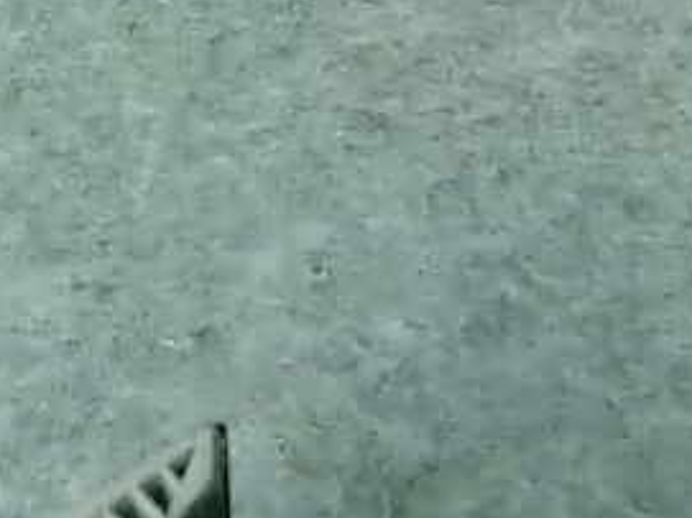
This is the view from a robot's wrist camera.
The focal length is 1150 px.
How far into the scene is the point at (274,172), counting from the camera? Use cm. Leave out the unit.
27.4
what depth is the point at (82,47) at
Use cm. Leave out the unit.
29.9
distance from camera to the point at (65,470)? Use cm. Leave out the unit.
23.4
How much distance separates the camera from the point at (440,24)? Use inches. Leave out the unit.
11.7
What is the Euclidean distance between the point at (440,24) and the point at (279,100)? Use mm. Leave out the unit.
48
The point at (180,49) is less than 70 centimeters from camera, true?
yep
